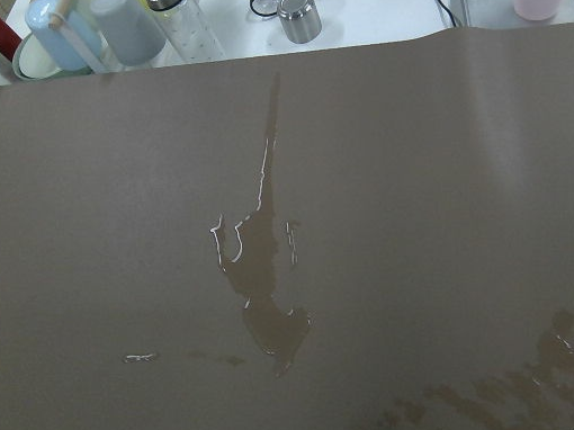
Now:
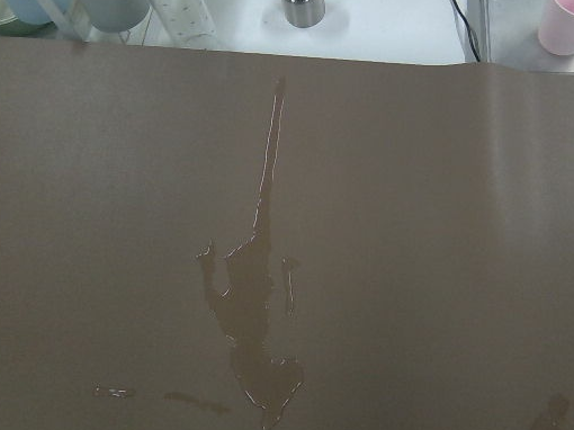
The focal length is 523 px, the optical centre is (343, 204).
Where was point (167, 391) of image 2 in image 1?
[186, 349]
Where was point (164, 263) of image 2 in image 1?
[181, 240]
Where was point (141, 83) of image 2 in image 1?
[157, 97]
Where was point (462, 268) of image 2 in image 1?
[454, 207]
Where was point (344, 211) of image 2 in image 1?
[340, 173]
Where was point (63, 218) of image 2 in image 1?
[95, 215]
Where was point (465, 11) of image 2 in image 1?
[448, 5]
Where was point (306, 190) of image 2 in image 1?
[304, 161]
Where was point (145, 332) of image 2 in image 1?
[166, 301]
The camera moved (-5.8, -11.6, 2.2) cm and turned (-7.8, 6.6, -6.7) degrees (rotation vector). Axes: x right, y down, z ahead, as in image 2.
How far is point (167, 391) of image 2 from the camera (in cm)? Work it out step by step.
In image 1: (186, 349)
Lens distortion: small
With the camera's turn undone = (186, 349) rotated by (7.8, -6.6, 6.7) degrees = (111, 256)
Disparity in y = 256 − 391 = -135 px
Pixels from centre = 256 − 204 = 52 px
Depth = (focal length × move down − pixels from centre × move ahead) ÷ disparity = (523 × (-11.6) − 52 × 2.2) ÷ (-135) = (-6066.8 − 114.4) ÷ (-135) = -6181.2 ÷ (-135) = 45.8 cm
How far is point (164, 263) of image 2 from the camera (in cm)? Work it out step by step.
In image 1: (181, 240)
Lens distortion: small
With the camera's turn undone = (181, 240) rotated by (7.8, -6.6, 6.7) degrees = (113, 145)
Disparity in y = 145 − 263 = -118 px
Pixels from centre = 145 − 204 = -59 px
Depth = (focal length × move down − pixels from centre × move ahead) ÷ disparity = (523 × (-11.6) − (-59) × 2.2) ÷ (-118) = (-6066.8 − (-129.8)) ÷ (-118) = -5937 ÷ (-118) = 50.3 cm
